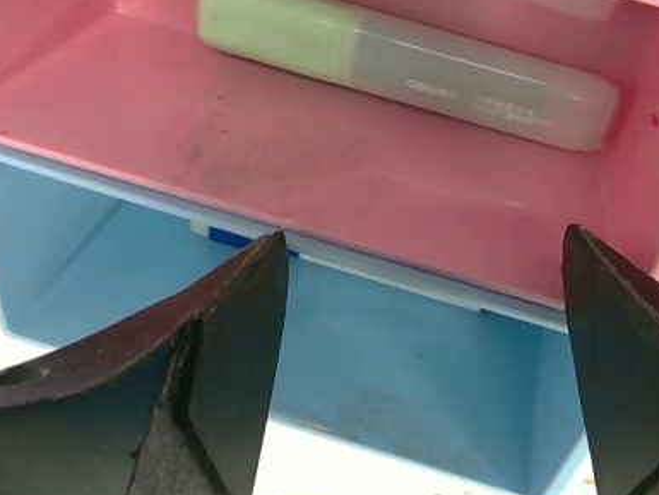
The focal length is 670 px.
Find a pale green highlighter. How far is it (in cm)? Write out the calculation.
Location: (406, 60)
Opposite edges: (199, 3), (610, 122)
Apparent size = √((610 − 199)² + (122 − 3)²) = 428 px
Physical size ≈ 11.9 cm
Depth = focal length × physical size ÷ apparent size = 670 × 11.9 ÷ 428 = 18.6 cm
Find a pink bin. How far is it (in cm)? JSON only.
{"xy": [28, 5], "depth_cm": 17.4}
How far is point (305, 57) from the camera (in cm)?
18.9
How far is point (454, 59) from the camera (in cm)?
18.4
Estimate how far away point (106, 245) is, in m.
0.22
